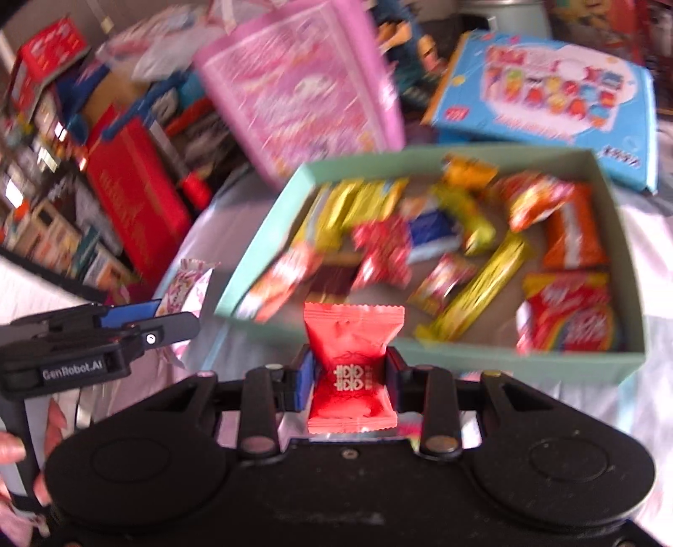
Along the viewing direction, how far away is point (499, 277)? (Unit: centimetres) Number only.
24.4
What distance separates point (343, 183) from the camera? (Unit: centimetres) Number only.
41.3
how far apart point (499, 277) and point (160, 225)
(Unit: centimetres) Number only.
79.8
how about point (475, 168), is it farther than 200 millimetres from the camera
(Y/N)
Y
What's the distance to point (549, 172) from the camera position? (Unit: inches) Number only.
11.3
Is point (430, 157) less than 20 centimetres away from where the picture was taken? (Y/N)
N
